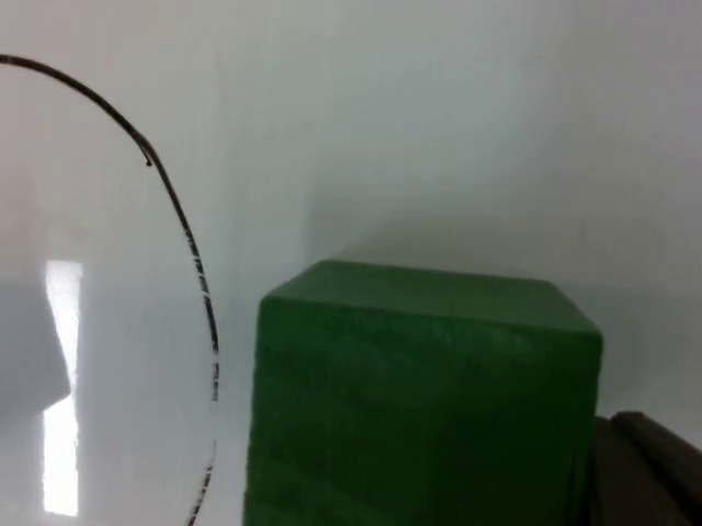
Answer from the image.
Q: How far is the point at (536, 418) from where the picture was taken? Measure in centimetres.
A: It's 9.4 centimetres away.
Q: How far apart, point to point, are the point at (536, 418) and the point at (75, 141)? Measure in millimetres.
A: roughly 121 millimetres
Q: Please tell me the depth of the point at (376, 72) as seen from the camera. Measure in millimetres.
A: About 142 millimetres from the camera.
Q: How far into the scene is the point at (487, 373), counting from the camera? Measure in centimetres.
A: The depth is 9.4 centimetres.
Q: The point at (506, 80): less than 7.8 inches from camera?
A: yes
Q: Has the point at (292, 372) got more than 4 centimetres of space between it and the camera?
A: yes
